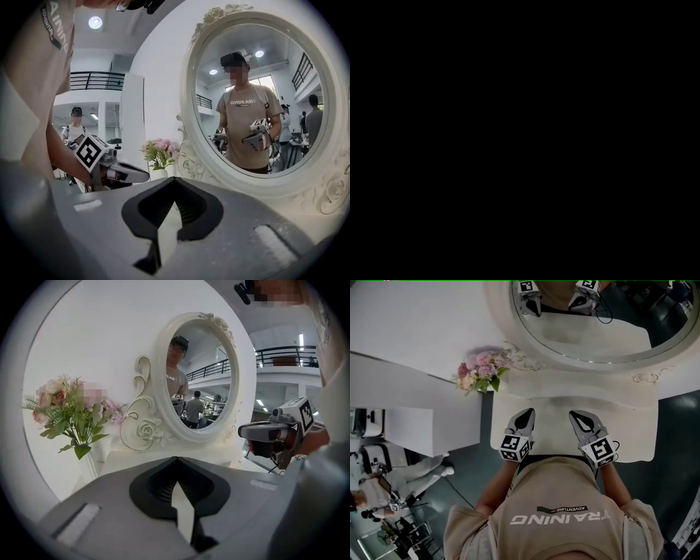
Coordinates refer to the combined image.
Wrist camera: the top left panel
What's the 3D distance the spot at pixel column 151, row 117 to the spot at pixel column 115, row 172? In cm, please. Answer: About 64.9 centimeters.
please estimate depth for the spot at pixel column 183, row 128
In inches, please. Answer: About 13.9 inches.
